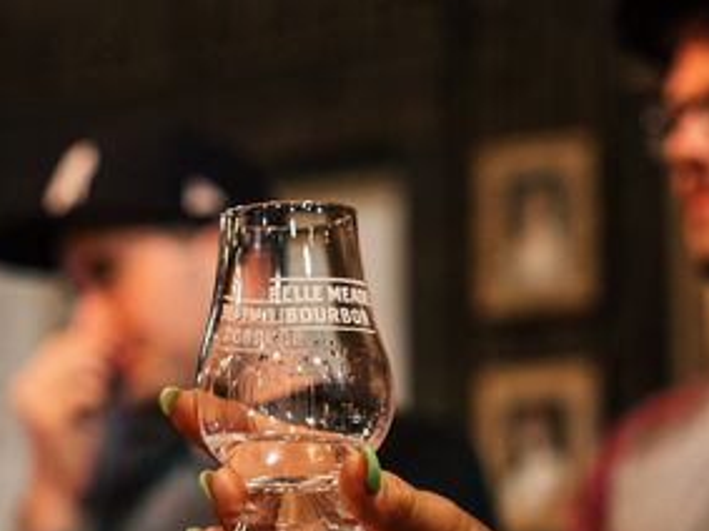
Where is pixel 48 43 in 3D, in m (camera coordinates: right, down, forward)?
(-0.65, -0.47, 5.08)

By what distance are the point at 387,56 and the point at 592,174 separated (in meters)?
0.52

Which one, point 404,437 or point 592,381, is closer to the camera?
point 404,437

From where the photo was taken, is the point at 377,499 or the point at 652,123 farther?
the point at 652,123

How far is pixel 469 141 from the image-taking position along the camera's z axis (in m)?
4.33

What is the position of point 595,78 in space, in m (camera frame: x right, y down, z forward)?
(0.42, -0.33, 4.18)

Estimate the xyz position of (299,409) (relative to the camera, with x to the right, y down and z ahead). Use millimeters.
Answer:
(-27, 72, 1187)

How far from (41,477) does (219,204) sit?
407 mm

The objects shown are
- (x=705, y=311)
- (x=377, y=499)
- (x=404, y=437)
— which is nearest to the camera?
(x=377, y=499)

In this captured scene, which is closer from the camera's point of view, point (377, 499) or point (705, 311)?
point (377, 499)

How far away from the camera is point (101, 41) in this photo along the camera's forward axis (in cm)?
498

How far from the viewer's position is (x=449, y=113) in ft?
14.3

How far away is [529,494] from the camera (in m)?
4.16

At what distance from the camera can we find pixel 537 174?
4.23 meters

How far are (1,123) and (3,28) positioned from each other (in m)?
0.21

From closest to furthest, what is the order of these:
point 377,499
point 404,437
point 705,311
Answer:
point 377,499 → point 404,437 → point 705,311

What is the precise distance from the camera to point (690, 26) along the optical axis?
2612 mm

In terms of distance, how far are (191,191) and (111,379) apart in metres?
0.25

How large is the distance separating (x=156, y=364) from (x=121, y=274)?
123 mm

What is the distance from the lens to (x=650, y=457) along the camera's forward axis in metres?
2.53

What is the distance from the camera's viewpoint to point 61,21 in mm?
5058

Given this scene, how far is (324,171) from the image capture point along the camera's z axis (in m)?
4.56

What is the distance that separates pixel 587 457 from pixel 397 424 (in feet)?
5.16
